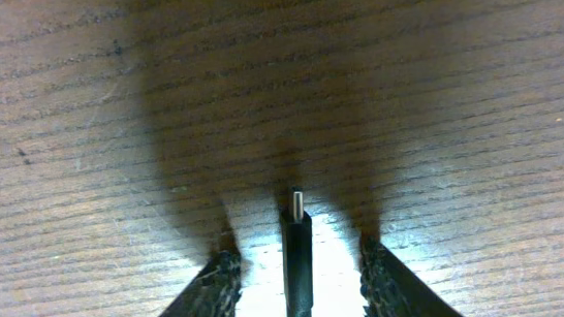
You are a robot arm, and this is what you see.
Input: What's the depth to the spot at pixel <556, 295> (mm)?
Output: 99
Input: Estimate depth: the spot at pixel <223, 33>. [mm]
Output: 73
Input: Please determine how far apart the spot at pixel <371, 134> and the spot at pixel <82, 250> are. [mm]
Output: 87
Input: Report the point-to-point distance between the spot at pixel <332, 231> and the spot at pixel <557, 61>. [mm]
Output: 67
